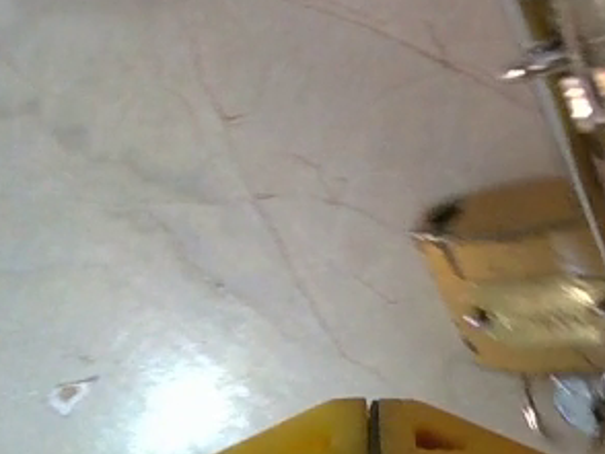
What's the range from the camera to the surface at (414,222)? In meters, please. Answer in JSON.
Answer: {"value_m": 0.131}
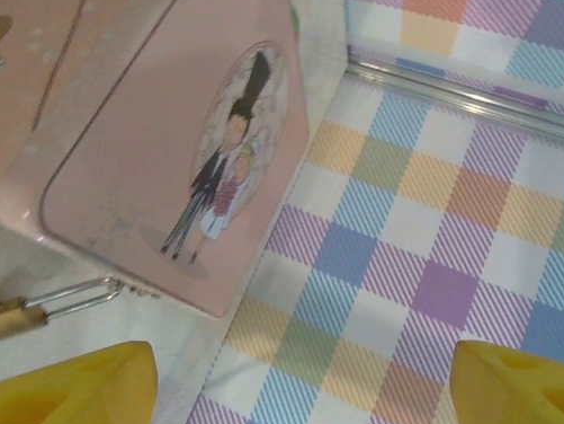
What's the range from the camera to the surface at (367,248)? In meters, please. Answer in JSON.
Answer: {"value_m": 0.756}
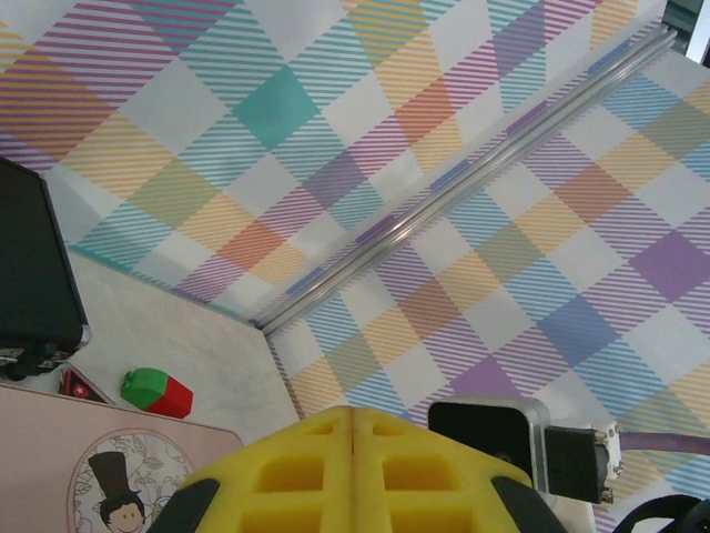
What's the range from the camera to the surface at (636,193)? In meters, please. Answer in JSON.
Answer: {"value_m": 0.729}
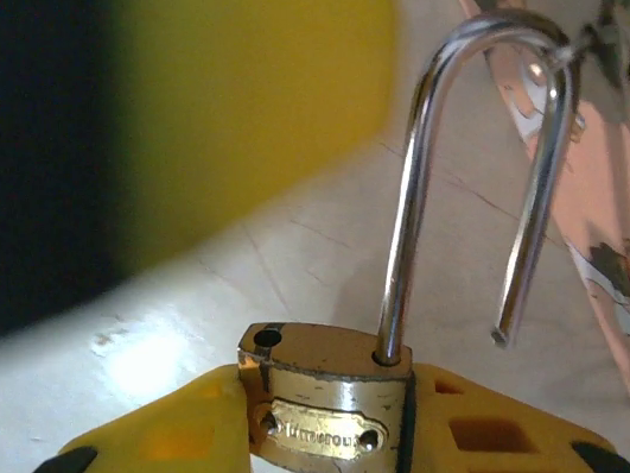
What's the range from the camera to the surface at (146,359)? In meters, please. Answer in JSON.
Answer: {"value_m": 0.130}
